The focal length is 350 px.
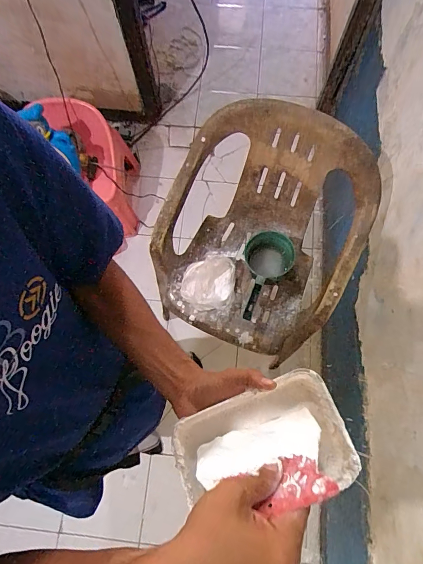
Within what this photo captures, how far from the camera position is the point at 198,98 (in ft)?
6.118

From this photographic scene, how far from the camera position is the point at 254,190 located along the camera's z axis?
108.2 cm

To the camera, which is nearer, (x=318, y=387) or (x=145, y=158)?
(x=318, y=387)

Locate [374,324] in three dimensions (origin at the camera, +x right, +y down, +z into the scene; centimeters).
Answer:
(44.8, 11.8, 95.1)

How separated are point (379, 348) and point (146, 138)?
5.049ft

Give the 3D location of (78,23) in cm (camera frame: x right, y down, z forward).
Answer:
(-52.5, -102.0, 136.2)

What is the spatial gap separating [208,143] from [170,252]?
0.331 metres

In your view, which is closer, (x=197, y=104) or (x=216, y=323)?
(x=216, y=323)

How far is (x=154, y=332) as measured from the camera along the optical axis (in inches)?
17.50

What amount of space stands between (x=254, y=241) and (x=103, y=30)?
1.043m

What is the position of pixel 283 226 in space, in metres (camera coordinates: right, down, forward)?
(0.239, -0.184, 1.151)

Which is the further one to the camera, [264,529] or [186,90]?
[186,90]

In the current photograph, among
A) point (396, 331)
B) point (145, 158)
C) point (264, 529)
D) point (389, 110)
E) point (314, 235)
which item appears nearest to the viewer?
point (264, 529)

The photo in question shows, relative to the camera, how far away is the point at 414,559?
0.674 m

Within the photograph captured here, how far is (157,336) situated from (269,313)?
0.670m

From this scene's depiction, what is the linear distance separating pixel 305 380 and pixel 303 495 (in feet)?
0.426

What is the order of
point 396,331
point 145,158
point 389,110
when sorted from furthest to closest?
point 145,158 > point 389,110 > point 396,331

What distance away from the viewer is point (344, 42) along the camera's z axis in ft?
4.881

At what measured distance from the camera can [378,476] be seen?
33.42 inches

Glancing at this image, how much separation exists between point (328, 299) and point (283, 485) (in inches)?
25.14

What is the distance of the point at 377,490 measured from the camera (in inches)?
33.18

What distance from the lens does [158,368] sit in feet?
1.409

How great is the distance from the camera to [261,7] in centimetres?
224.4
